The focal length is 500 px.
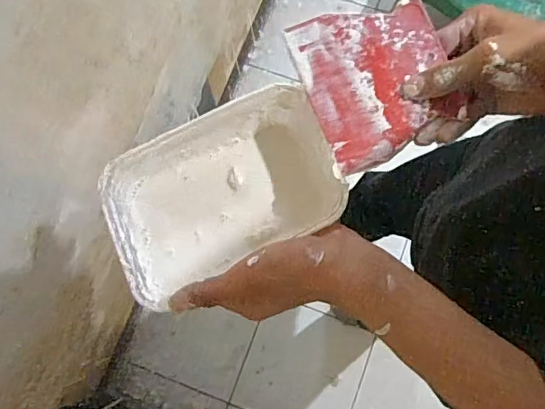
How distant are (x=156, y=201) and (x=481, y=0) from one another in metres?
1.070

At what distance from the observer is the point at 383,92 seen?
14.52 inches

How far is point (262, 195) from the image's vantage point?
0.402 m

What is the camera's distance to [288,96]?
0.381 metres

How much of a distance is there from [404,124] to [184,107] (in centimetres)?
76.8

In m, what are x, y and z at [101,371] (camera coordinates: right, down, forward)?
(-0.366, 0.356, 1.081)

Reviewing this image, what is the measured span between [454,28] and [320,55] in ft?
0.327

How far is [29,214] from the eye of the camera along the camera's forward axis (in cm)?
65.4

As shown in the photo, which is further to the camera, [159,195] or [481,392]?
[159,195]

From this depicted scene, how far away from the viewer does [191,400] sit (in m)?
1.212

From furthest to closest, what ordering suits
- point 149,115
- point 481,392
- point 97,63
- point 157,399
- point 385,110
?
1. point 157,399
2. point 149,115
3. point 97,63
4. point 385,110
5. point 481,392

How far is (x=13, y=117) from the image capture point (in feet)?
1.867

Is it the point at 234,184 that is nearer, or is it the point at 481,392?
the point at 481,392

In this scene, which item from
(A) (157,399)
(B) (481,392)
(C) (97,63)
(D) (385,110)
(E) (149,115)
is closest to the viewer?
(B) (481,392)

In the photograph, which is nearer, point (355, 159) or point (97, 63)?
point (355, 159)

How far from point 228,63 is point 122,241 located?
95.4cm

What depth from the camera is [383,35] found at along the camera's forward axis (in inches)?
14.77

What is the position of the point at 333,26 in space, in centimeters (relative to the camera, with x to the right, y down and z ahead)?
(4.6, -13.5, 37.7)

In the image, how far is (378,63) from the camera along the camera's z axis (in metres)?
0.372

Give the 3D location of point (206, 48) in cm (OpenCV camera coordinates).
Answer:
(-14.0, -33.3, 106.6)

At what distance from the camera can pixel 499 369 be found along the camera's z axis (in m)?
0.332

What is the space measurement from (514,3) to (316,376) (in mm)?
1027

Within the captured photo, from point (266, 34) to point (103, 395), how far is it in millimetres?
1009
